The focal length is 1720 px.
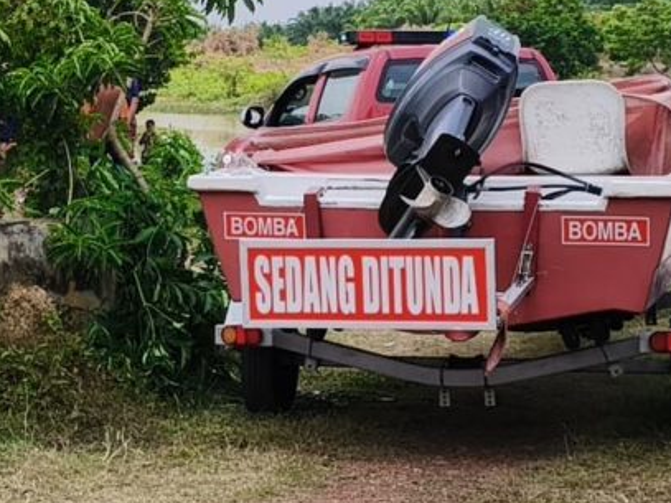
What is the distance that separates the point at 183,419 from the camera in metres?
7.62

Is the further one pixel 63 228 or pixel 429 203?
pixel 63 228

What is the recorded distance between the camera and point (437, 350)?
32.3ft

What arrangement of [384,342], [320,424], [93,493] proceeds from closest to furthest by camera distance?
[93,493]
[320,424]
[384,342]

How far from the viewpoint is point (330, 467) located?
22.9ft

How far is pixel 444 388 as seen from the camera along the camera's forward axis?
720 centimetres

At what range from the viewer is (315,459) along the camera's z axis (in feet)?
23.3

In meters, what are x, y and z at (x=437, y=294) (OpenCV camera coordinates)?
(0.39, 0.16, 6.56)

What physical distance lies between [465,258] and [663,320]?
279 cm

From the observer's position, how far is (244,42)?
76004 mm

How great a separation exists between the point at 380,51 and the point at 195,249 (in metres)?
3.39

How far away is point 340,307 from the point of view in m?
6.66

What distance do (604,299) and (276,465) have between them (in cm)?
148

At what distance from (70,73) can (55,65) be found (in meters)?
0.18

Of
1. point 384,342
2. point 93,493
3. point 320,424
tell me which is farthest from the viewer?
point 384,342

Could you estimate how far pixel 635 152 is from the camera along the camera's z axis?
8.14 metres

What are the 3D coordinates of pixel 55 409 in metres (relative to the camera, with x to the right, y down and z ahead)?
(-1.19, 0.67, 7.31)

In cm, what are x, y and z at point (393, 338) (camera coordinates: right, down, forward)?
(33, 50, 988)

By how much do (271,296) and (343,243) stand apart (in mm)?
383

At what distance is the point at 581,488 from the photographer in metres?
6.51

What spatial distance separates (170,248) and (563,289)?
2112 millimetres

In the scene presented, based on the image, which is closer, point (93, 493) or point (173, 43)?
point (93, 493)

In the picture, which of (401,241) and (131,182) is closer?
(401,241)
